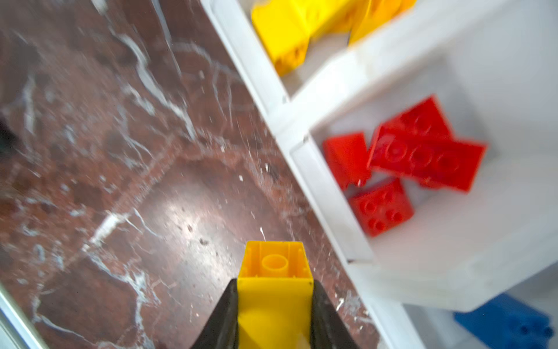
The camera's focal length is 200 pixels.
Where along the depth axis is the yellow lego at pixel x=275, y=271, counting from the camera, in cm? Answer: approx. 8.8 cm
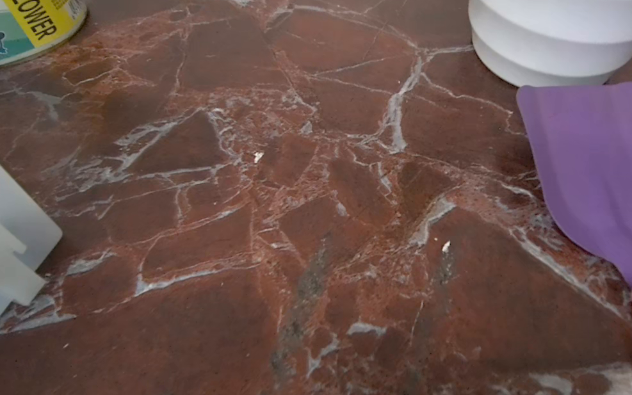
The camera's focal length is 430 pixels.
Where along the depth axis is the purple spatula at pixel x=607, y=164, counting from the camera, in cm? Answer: approx. 18.4 cm
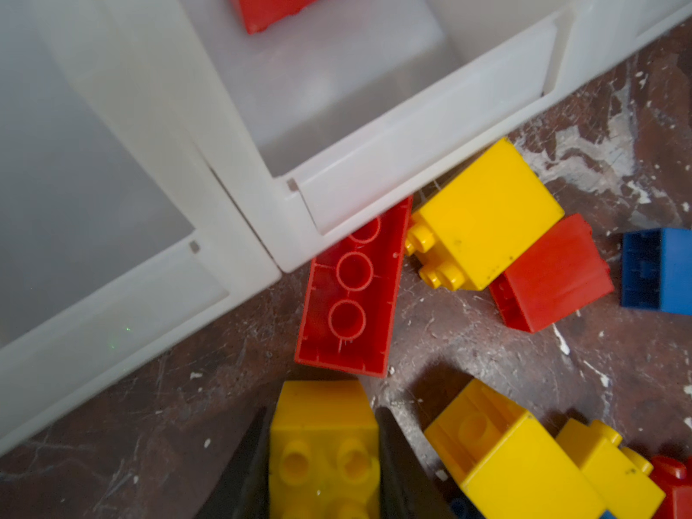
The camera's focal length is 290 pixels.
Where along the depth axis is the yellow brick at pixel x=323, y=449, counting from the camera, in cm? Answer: approx. 7.6 cm
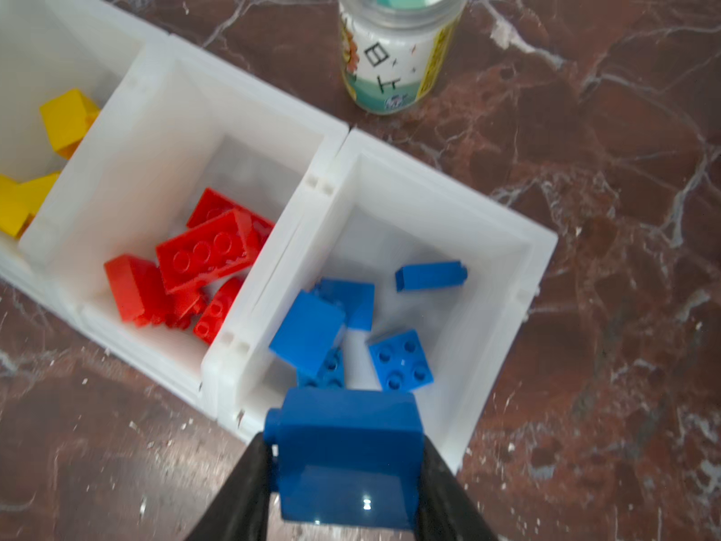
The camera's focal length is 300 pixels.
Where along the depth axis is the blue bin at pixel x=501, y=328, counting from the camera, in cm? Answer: approx. 15.6 cm
